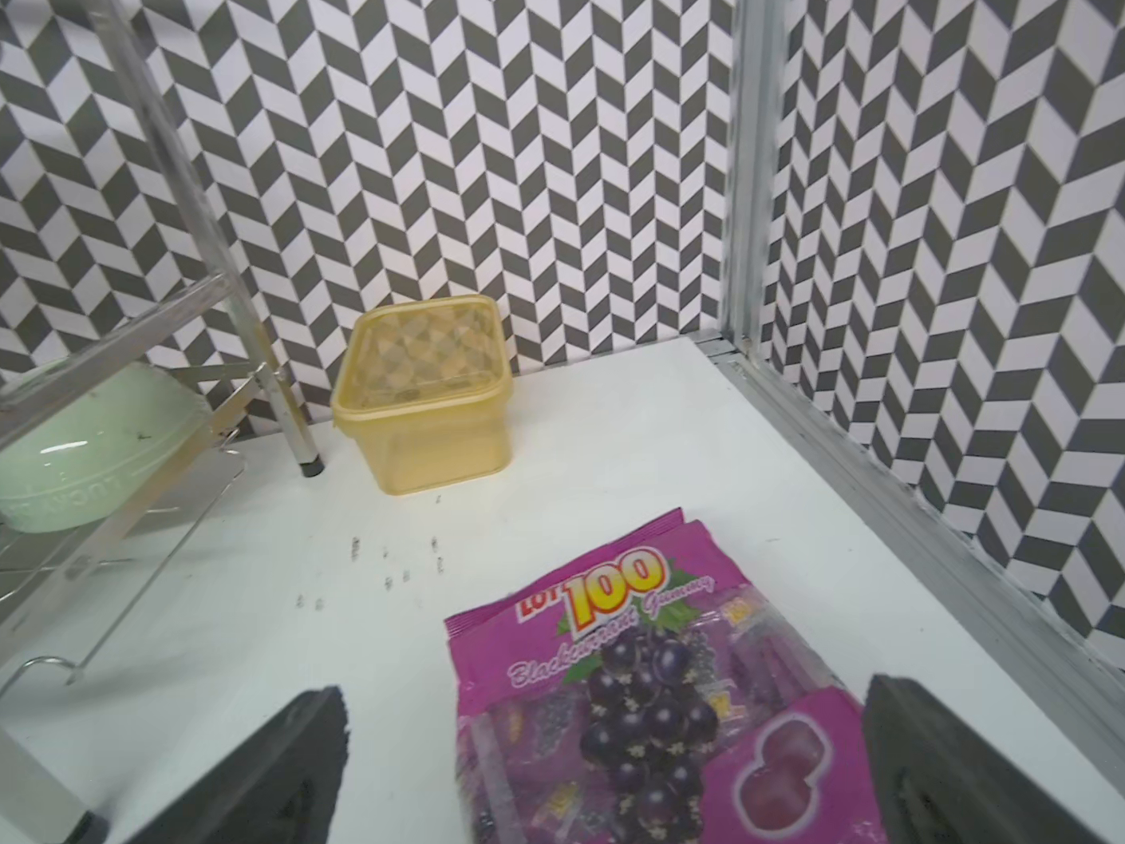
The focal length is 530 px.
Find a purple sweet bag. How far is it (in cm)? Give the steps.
Position in the image: (657, 723)
Edges: (459, 682), (838, 682)
Apparent size = 838 - 459 = 379 px
Physical size ≈ 14.3 cm
Depth = focal length × physical size / apparent size = 530 × 14.3 / 379 = 20.0 cm
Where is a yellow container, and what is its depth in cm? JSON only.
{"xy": [434, 361], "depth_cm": 47.4}
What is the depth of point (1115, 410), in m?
0.27
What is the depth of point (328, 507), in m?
0.37
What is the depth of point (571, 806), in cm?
17.4
